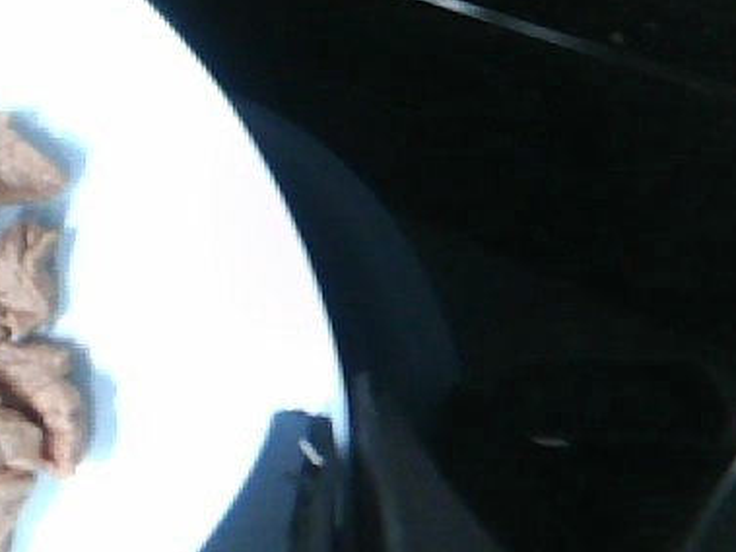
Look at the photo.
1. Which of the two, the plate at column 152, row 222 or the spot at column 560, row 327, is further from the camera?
The spot at column 560, row 327 is further.
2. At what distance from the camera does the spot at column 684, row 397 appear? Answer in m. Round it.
Around 0.16 meters.
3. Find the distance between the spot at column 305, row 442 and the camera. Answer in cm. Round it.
Around 10 centimeters.
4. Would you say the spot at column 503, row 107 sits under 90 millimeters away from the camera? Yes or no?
no
